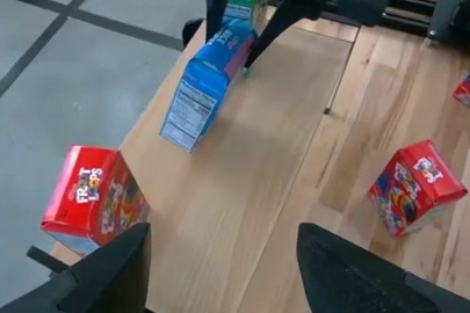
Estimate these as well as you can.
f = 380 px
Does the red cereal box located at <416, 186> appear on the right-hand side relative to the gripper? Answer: Yes
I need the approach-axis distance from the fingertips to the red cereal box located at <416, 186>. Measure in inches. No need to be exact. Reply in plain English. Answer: The along-axis distance from the fingertips to the red cereal box located at <416, 186> works out to 12 inches.
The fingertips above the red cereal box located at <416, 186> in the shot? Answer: No.
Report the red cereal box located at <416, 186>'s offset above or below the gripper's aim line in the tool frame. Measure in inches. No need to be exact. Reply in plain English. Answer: The up/down offset of the red cereal box located at <416, 186> from the tool axis, in the end effector's frame, is 4 inches down.
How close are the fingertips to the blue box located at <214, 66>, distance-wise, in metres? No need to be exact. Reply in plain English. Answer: Right now, the blue box located at <214, 66> is 0.22 metres from the gripper tips.
